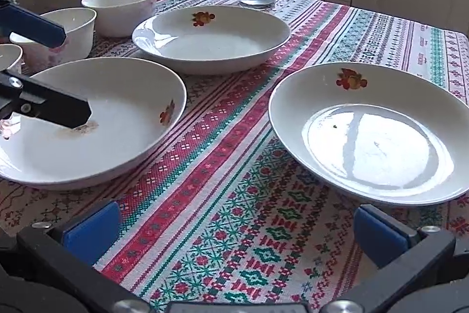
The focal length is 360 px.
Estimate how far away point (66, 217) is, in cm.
21.6
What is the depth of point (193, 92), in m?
0.351
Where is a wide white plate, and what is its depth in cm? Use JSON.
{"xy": [381, 135], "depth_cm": 28.6}
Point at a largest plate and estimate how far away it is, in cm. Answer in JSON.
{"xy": [198, 40], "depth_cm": 45.3}
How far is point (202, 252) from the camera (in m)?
0.202
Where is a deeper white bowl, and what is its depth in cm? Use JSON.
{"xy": [122, 7], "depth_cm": 42.4}
